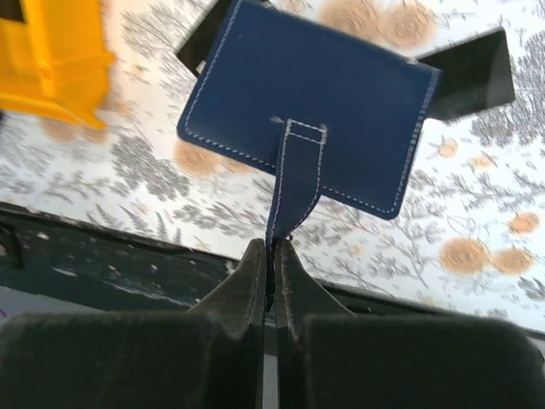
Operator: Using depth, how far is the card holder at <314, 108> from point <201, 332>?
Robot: ~143 mm
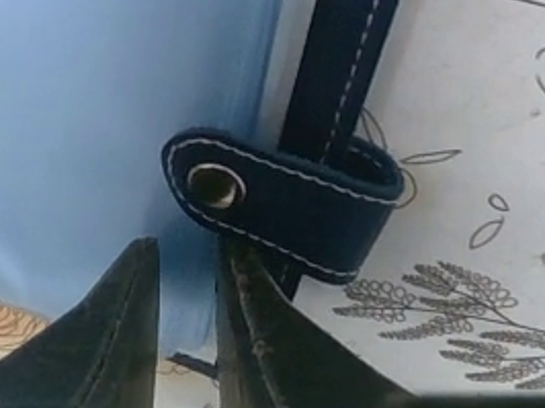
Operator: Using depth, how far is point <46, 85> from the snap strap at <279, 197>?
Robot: ~46 mm
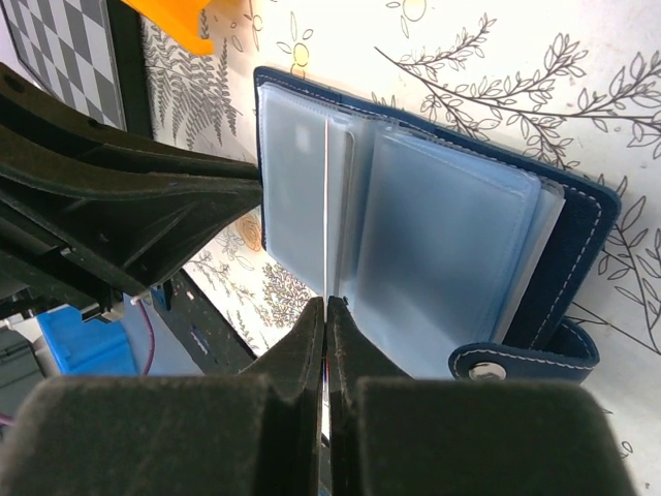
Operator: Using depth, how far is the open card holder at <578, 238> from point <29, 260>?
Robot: ~197 mm
